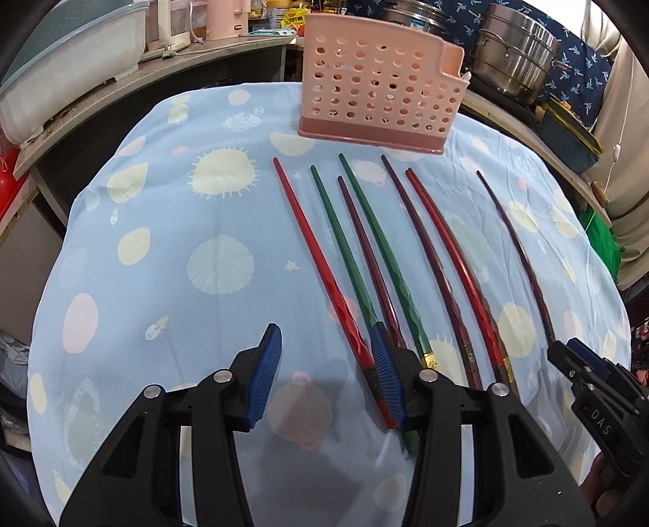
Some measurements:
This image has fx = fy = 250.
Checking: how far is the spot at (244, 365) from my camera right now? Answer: The spot at (244, 365) appears at a camera distance of 8.4 centimeters.
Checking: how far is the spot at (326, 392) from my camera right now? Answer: The spot at (326, 392) appears at a camera distance of 12.3 centimeters.
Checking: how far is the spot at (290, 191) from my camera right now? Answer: The spot at (290, 191) appears at a camera distance of 20.0 centimeters.
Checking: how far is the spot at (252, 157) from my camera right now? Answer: The spot at (252, 157) appears at a camera distance of 22.0 centimeters.
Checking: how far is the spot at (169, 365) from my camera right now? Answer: The spot at (169, 365) appears at a camera distance of 11.7 centimeters.
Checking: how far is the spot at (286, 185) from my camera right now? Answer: The spot at (286, 185) appears at a camera distance of 20.4 centimeters.
